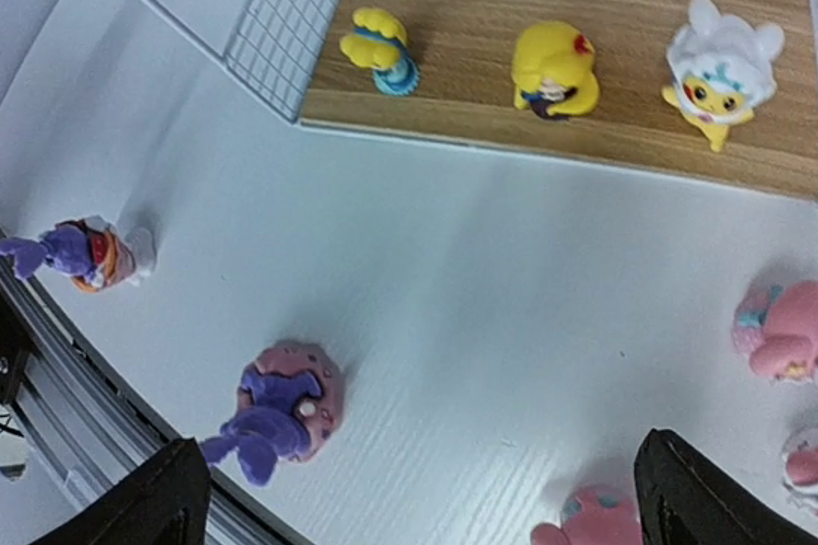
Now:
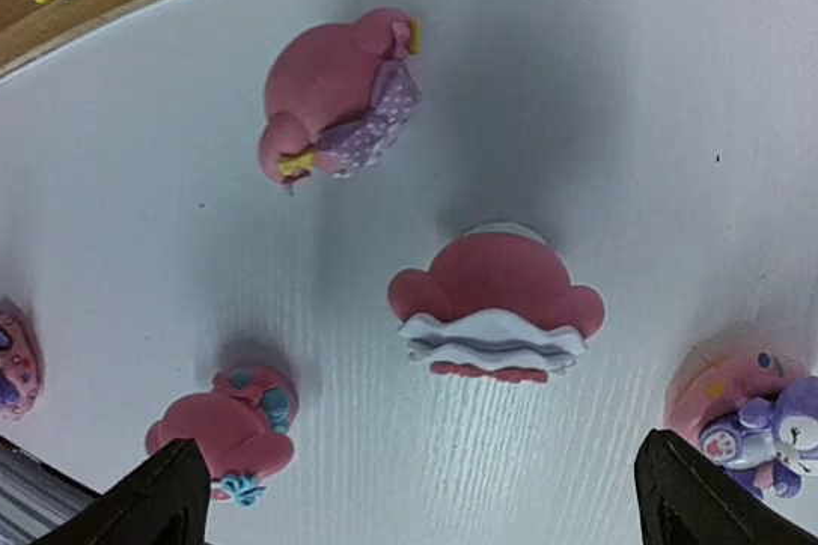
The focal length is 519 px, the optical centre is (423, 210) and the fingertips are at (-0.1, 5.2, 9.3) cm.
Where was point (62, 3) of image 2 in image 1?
[532, 118]
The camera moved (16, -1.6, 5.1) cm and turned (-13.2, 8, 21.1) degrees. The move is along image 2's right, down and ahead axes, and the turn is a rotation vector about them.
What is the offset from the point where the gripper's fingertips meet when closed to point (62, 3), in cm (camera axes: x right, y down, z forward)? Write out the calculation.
Match in image 1: (532, 118)
Lens distortion: too large to triangulate
Depth ≈ 19.0 cm
Right of the camera ≈ -17.0 cm
Down from the camera ≈ -9.8 cm
Offset = (right, down, depth) - fingertips = (-17.0, -9.8, 19.0) - (-0.1, 5.2, 9.3) = (-16.9, -15.0, 9.7) cm
Between the fingers? no
